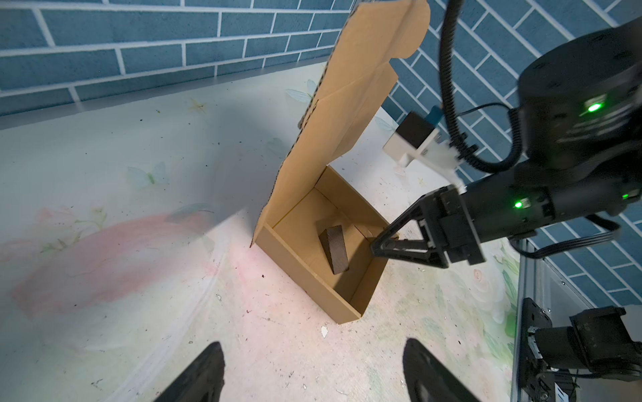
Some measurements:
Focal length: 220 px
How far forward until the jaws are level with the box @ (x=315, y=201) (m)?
It's 0.278 meters.
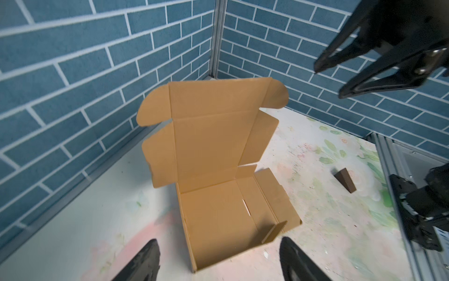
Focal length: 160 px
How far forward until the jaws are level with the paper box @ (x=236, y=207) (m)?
It's 0.208 meters.
